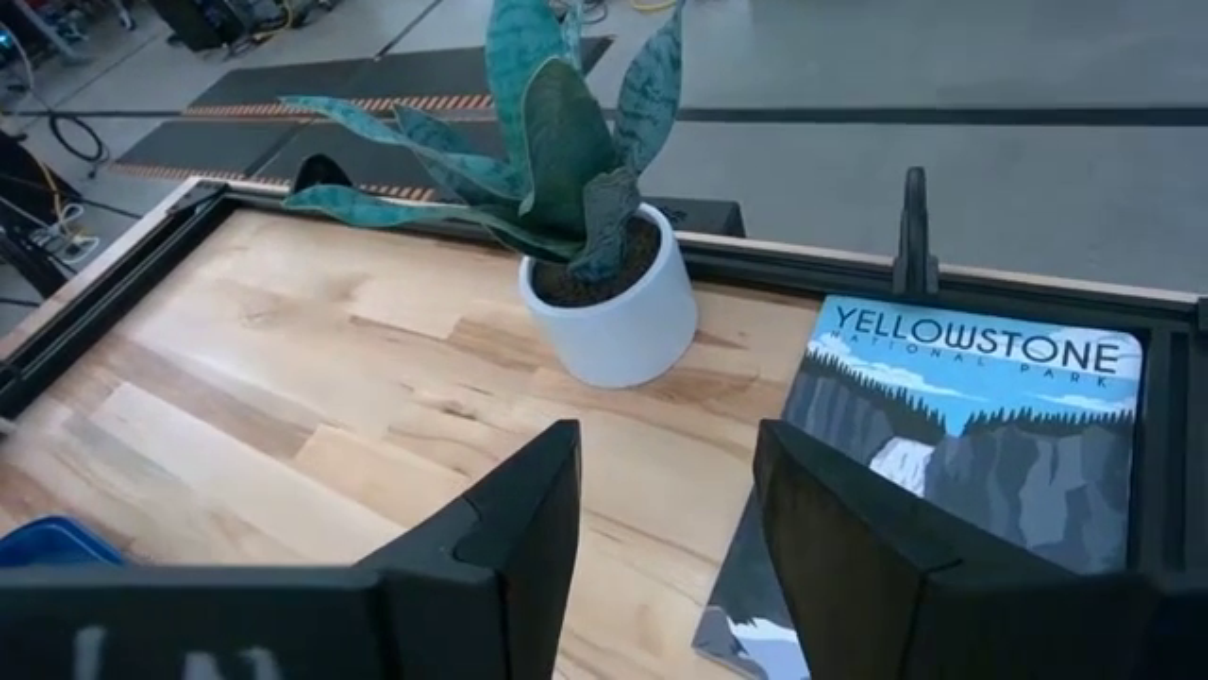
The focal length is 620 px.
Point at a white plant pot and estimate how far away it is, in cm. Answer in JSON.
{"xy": [618, 339], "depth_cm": 36.1}
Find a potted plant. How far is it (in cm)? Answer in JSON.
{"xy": [552, 199], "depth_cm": 27.6}
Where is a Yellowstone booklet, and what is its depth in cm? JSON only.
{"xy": [978, 405], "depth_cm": 31.6}
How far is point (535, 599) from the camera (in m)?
0.081
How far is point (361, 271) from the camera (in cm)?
57.4
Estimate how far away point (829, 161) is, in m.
1.821
